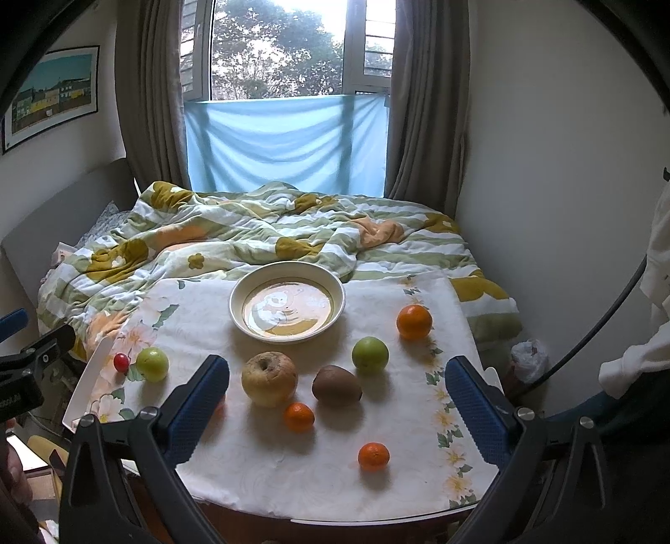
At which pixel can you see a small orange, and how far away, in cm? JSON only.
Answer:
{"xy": [299, 417], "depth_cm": 27.0}

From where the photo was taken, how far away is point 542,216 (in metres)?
0.663

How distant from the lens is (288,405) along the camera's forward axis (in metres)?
0.286

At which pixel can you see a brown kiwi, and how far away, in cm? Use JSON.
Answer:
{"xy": [336, 385], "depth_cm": 30.1}

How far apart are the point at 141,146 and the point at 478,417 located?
6.162 ft

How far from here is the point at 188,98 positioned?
1.127 m

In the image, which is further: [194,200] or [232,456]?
[194,200]

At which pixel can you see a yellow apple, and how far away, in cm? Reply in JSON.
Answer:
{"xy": [269, 378], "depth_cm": 27.8}

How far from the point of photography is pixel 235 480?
22.2cm

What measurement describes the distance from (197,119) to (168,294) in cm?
145.0

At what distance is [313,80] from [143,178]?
1.251 m

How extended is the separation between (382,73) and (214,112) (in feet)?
3.516

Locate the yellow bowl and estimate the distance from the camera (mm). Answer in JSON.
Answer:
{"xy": [287, 271], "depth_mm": 505}

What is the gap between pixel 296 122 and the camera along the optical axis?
1324 mm

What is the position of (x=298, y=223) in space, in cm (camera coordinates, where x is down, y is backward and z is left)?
(-27.7, -111.8, 16.6)

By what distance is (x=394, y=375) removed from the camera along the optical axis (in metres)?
0.352

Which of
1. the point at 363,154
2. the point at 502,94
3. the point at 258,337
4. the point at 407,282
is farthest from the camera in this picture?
the point at 363,154

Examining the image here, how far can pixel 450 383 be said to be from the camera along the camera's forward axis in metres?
0.104

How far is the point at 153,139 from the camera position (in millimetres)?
1074

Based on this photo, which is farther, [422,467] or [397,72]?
[397,72]

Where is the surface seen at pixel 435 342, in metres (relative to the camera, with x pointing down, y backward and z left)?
(0.095, -0.399, -0.166)
